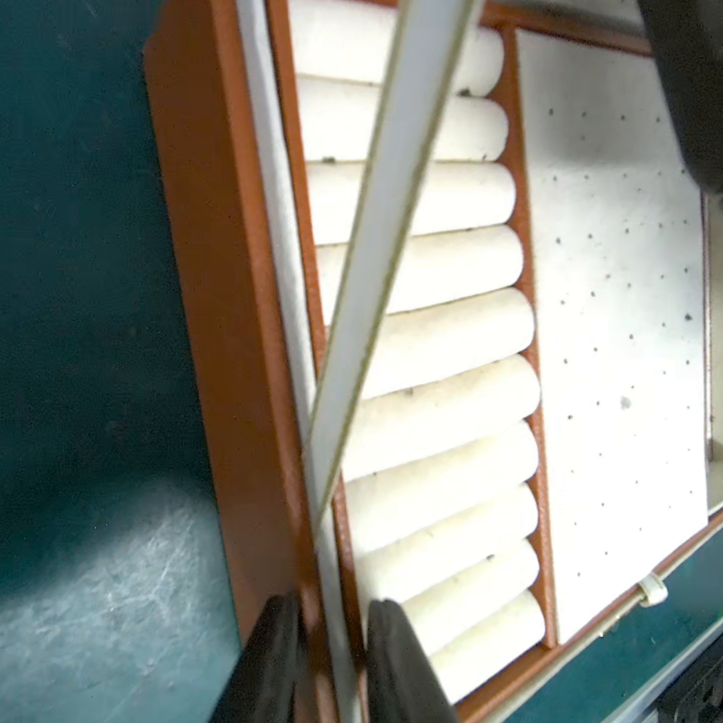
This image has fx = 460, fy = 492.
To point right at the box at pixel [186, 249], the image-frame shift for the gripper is up.
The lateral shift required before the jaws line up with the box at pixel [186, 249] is 35 millimeters to the left.
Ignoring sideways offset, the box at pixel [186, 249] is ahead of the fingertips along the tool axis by 46 millimeters.
